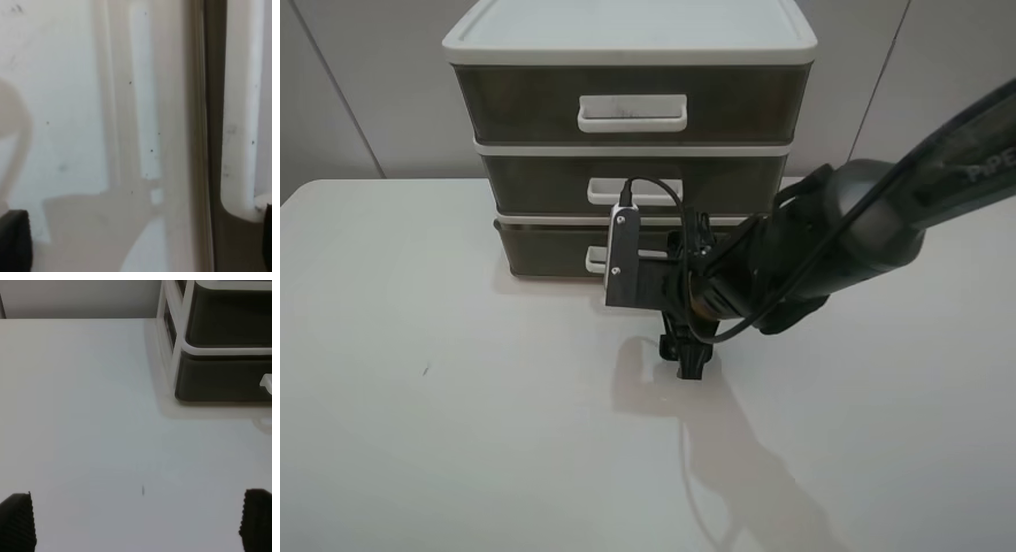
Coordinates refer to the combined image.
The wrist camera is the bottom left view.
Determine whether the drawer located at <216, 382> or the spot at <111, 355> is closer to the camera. The drawer located at <216, 382> is closest.
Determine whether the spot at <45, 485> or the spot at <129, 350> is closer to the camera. The spot at <45, 485> is closest.
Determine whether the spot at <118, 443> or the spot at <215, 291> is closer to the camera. The spot at <215, 291> is closest.
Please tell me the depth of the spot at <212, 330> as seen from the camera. 14.3 in from the camera.
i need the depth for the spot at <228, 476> Depth: 15.4 in.
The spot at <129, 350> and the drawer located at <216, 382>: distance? Roughly 7.8 in in a straight line.
